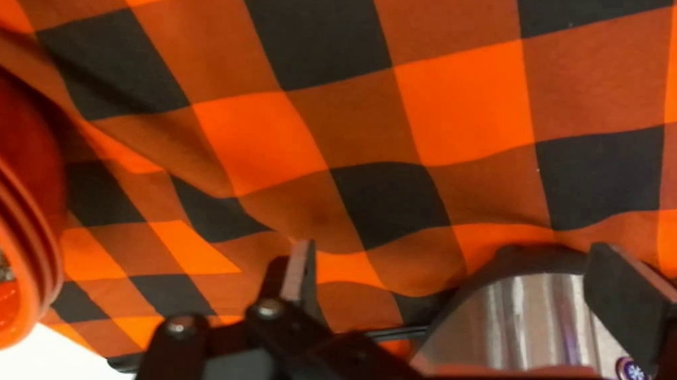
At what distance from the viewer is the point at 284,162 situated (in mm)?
194

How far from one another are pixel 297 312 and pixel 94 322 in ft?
0.882

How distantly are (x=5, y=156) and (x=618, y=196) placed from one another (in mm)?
206

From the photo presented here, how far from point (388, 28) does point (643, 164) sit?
98 millimetres

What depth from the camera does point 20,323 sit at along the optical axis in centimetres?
18.8

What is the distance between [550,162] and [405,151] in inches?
2.00

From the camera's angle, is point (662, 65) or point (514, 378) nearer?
point (514, 378)

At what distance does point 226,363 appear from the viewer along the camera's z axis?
0.109 meters

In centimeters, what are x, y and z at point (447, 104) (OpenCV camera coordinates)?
(3.7, -2.9, 16.4)

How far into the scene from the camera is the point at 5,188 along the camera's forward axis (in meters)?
0.155

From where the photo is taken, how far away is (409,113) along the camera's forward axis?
17.0cm

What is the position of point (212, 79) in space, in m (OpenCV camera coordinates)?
(-0.045, -0.040, 0.179)

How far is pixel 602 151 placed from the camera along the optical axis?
0.163m

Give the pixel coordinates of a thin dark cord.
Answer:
(396, 333)

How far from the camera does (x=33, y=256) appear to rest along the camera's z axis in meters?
0.170

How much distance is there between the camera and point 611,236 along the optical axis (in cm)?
18.6

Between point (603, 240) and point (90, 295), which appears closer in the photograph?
point (603, 240)

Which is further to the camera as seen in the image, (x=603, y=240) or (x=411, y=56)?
(x=603, y=240)
